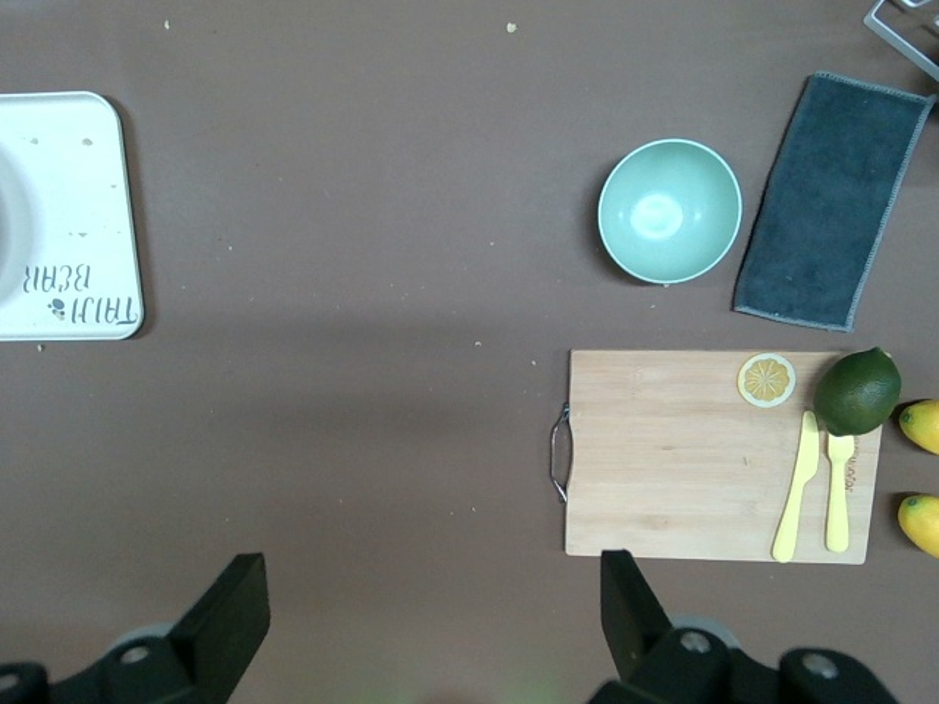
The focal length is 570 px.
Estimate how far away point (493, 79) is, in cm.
57.0
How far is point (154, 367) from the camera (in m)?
0.651
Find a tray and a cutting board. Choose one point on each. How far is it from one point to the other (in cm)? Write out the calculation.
Tray: pixel (65, 220), depth ≈ 62.7 cm
Cutting board: pixel (706, 455), depth ≈ 60.9 cm
Difference across the image ≈ 75.2 cm
Depth difference = 62.7 − 60.9 = 1.8 cm
Straight-line distance = √(difference across the image² + depth difference²) = √(75.2² + 1.8²) = 75.2 cm
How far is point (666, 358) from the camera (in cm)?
59.5
